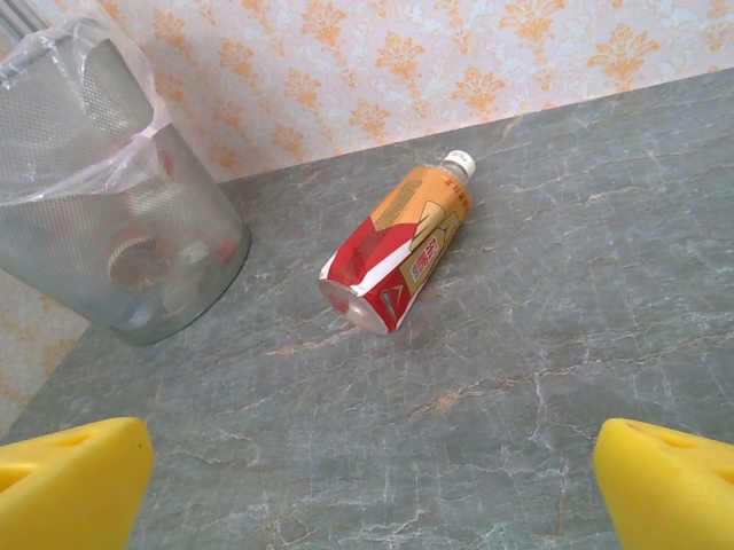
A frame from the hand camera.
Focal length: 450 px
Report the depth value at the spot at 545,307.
320 mm

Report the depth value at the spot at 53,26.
353 mm

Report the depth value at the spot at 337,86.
555 mm

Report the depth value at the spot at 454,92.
509 mm

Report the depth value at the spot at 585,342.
290 mm

